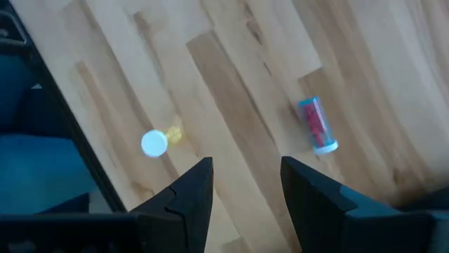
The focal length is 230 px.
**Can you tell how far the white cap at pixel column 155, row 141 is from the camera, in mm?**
Around 220 mm

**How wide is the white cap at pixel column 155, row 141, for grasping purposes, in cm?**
Around 2.5 cm

